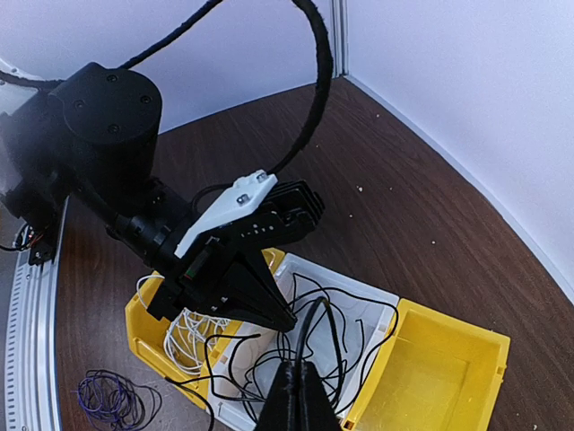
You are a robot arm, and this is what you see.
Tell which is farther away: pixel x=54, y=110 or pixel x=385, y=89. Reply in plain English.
Pixel x=385, y=89 is further away.
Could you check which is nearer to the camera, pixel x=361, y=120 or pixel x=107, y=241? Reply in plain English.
Pixel x=107, y=241 is closer.
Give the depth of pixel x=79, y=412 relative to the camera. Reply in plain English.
Around 0.267 m.
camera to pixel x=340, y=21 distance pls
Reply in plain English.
It's about 0.640 m away.
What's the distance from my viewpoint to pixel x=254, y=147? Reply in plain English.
That's 0.552 m.
